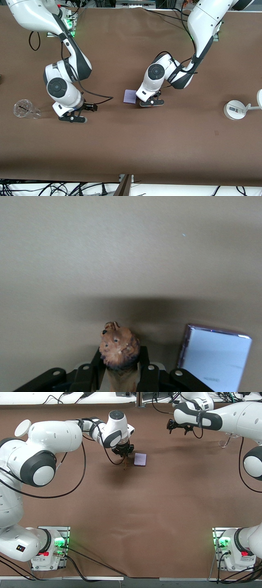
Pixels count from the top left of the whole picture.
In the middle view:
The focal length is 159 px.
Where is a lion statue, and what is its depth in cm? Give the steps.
Position in the image: (119, 347)
Opposite edges: (100, 355), (137, 358)
Apparent span = √((137 − 100)² + (358 − 355)²) = 37 px
Real span ≈ 3.1 cm
Distance from the camera = focal length × real span / apparent span = 159 × 3.1 / 37 = 13.3 cm
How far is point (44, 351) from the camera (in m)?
0.185
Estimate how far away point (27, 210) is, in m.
0.165
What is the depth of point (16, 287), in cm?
17.5
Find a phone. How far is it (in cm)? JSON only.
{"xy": [214, 359], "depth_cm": 18.0}
